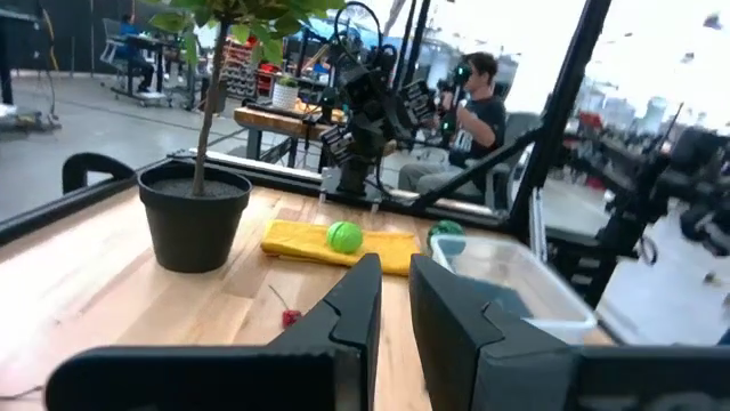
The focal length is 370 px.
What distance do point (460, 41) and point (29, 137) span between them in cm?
395.1

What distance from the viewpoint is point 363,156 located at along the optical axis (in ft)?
2.43

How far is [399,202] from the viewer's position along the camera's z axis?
79.1 cm

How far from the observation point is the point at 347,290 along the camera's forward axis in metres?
0.08

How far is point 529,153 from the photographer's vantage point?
2.598 feet

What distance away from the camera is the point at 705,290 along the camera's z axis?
2.95 m

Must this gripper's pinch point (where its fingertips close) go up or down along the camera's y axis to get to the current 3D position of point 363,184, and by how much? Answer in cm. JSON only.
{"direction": "up", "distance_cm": 7.2}

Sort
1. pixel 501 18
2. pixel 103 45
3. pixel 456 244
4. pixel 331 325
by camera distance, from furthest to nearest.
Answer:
pixel 103 45 → pixel 501 18 → pixel 456 244 → pixel 331 325

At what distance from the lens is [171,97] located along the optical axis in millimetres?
4624

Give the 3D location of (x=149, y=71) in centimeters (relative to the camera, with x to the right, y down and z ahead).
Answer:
(-264.1, -167.1, 444.4)

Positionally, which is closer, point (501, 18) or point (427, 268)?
point (427, 268)

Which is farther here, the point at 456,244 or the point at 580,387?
the point at 456,244

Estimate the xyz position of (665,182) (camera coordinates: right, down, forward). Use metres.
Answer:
(0.568, -0.052, 0.697)

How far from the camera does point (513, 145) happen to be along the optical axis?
767mm

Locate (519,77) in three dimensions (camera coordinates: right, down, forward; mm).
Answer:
(1607, -1396, 3887)

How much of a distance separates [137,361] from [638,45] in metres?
5.05

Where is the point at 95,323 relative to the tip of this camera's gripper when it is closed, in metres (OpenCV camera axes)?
(-0.251, 0.082, 0.213)

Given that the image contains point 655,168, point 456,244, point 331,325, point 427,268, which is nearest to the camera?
point 331,325

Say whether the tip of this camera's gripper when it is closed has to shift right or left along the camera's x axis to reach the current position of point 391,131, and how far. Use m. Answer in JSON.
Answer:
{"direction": "right", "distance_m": 0.032}

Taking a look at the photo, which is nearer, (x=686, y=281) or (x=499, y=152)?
(x=499, y=152)

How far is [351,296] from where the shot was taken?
0.08 meters

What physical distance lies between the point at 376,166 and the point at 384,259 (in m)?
0.27

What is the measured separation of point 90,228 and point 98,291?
5.67 inches

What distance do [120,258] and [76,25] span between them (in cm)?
491.6

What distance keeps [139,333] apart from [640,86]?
495.1cm

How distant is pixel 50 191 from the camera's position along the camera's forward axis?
85.02 inches

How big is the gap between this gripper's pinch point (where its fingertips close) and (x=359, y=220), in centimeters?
59.5
